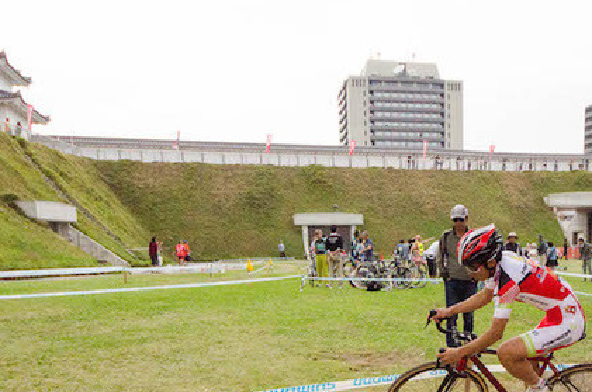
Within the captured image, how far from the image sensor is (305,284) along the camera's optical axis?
1457 centimetres

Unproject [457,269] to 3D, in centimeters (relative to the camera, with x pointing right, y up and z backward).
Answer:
(246, -111, -665)

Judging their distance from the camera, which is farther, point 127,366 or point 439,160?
point 439,160

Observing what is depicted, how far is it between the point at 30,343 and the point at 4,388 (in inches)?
82.3

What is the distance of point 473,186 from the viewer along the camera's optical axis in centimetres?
4962

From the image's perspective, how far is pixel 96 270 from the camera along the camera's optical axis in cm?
1562

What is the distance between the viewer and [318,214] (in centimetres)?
3942

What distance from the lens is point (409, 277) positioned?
14133 mm

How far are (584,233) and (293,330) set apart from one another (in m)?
53.9

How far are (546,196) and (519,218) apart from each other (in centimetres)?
618

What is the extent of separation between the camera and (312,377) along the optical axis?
5.69 meters

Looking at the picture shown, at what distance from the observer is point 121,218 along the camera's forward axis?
32.5 meters

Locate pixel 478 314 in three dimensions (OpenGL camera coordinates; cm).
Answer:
(421, -273, -1017)

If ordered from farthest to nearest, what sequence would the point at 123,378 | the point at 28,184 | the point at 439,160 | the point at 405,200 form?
the point at 439,160
the point at 405,200
the point at 28,184
the point at 123,378

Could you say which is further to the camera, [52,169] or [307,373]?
[52,169]

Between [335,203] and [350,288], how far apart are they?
30273 millimetres

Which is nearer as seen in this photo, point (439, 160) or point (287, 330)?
point (287, 330)

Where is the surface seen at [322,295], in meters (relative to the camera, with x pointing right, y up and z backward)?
(0.74, -2.86, -12.22)

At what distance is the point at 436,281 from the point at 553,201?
39.7 meters

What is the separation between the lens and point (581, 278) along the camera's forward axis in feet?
60.9

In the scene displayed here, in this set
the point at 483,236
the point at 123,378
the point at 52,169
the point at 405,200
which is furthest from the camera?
the point at 405,200

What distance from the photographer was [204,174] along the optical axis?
43.6 meters

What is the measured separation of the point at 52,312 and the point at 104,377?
15.9 feet
